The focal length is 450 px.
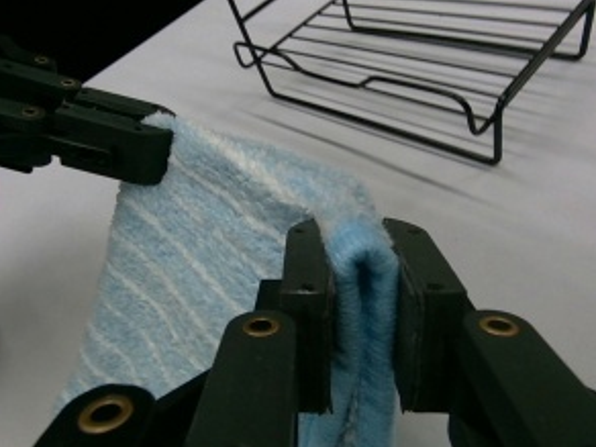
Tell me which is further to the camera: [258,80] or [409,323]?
[258,80]

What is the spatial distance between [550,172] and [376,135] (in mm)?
107

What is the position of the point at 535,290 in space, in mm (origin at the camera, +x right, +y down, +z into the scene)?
(104, 29, 189)

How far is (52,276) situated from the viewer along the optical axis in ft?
1.001

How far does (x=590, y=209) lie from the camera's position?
0.205 metres

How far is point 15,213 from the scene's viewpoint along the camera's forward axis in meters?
0.376

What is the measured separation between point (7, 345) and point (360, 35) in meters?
0.349

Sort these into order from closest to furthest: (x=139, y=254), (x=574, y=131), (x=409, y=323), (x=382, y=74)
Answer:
(x=409, y=323)
(x=139, y=254)
(x=574, y=131)
(x=382, y=74)

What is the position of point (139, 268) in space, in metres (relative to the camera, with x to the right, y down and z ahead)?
(-0.059, 0.017, 0.169)

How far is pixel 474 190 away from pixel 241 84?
24.1 cm

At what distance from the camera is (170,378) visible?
0.167 metres

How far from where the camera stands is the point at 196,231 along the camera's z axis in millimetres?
152

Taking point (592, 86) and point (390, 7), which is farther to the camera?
point (390, 7)

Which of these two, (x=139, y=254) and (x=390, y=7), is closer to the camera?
(x=139, y=254)

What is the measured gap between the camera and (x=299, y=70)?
37.5 cm

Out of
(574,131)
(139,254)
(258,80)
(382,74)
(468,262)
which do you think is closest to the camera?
(139,254)

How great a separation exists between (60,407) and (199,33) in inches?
16.38

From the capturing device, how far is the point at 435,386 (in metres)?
0.076

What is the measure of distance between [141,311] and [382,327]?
116 millimetres

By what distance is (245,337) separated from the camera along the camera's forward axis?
0.066m

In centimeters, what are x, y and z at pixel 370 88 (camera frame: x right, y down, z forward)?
(5.4, -9.9, 32.5)

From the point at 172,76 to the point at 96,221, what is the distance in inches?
7.63

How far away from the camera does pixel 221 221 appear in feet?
0.469
